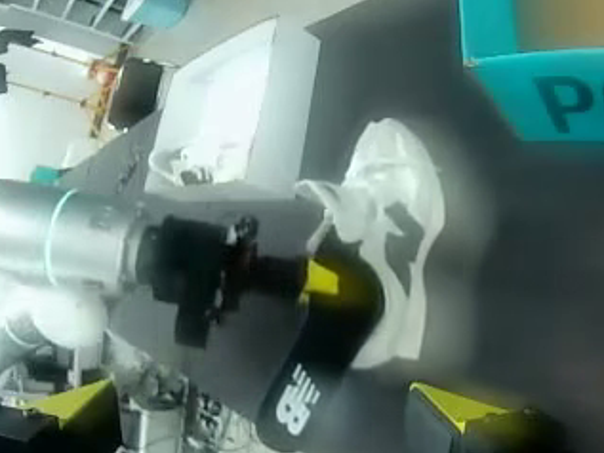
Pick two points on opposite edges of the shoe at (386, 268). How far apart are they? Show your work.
Actual span ≈ 26.0 cm
Edges: (358, 139), (406, 359)
Span in pixels = √((406 - 358)² + (359 - 139)²) = 225 px
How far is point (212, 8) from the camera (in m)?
2.83
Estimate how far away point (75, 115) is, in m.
4.21
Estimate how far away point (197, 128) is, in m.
0.85
